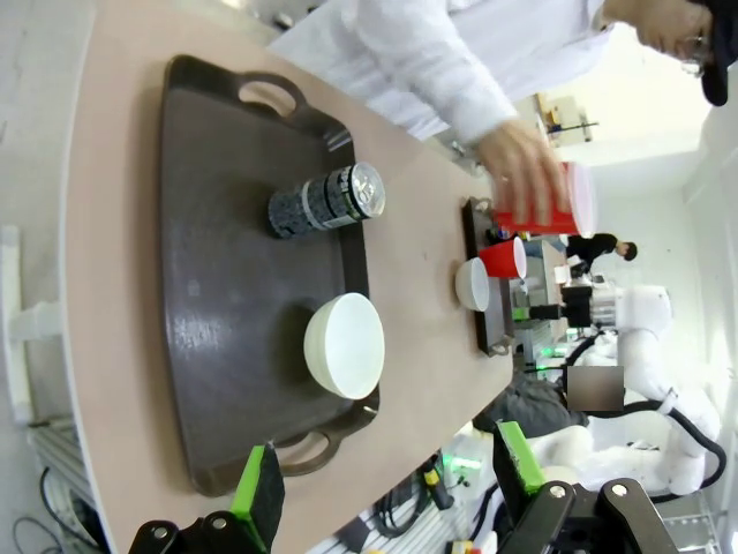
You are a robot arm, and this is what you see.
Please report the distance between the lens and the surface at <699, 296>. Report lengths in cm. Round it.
372 cm
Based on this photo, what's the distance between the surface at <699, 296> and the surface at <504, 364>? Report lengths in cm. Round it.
422 cm
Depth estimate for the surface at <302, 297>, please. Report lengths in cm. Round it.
45 cm
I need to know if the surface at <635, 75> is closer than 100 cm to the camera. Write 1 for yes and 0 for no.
0
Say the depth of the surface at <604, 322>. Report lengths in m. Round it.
0.75 m
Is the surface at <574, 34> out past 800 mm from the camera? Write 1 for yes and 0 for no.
0
